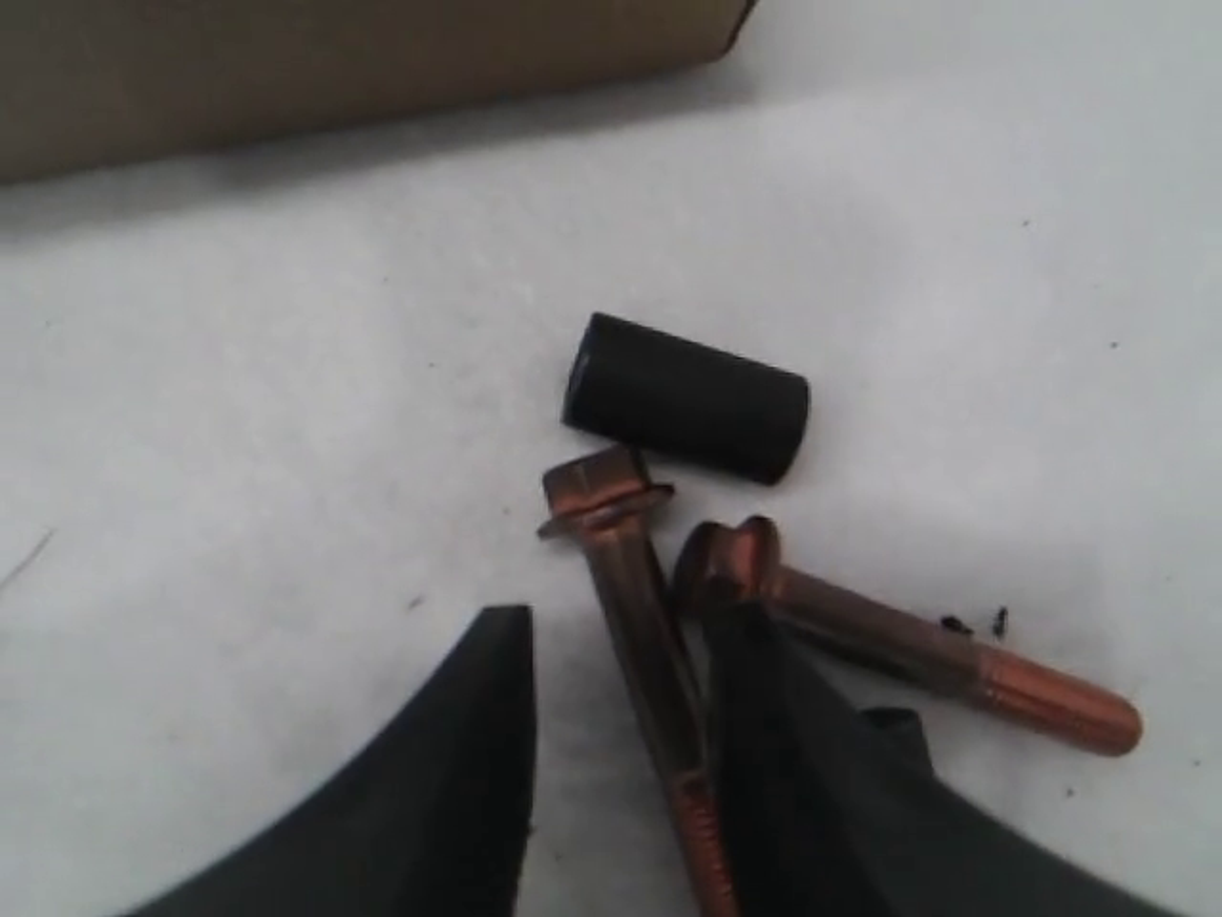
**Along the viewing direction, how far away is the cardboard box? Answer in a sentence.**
Looking through the camera, the cardboard box is about 0.118 metres away.

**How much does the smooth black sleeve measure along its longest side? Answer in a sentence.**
The longest measurement of the smooth black sleeve is around 0.036 metres.

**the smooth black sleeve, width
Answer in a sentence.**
Edge to edge, the smooth black sleeve spans 0.018 metres.

